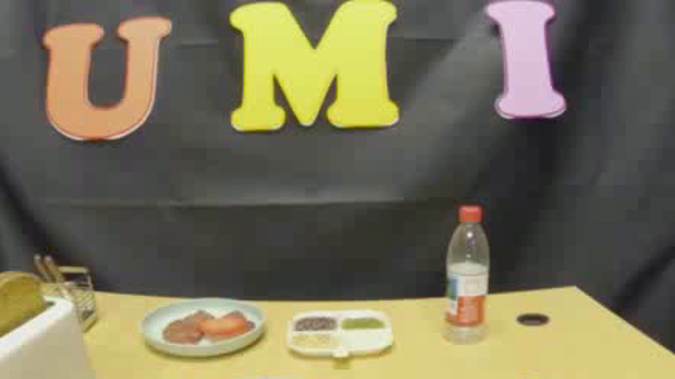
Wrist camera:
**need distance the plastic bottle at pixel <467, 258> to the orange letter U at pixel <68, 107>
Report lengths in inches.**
36.9 inches

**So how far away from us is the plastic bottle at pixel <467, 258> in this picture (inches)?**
27.4 inches

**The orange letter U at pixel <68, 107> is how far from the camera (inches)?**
36.5 inches

